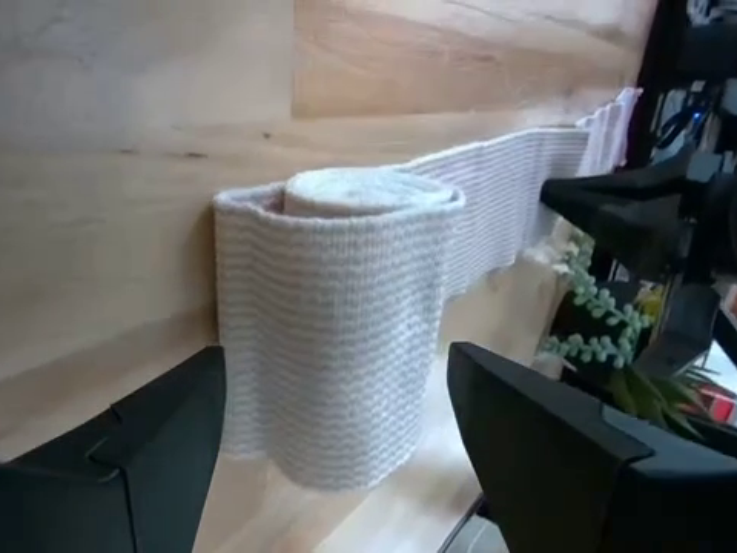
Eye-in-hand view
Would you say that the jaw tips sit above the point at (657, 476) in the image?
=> Yes
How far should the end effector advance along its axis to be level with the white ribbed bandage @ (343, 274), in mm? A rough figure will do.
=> 8 millimeters
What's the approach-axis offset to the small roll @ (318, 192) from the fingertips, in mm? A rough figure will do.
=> 31 millimeters
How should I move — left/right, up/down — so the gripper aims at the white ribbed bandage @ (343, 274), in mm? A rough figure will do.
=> Right by 0 millimeters, up by 19 millimeters
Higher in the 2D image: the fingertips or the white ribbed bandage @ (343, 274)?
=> The white ribbed bandage @ (343, 274)
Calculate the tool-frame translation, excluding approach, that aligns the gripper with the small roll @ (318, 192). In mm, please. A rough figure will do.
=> Left by 5 millimeters, up by 33 millimeters
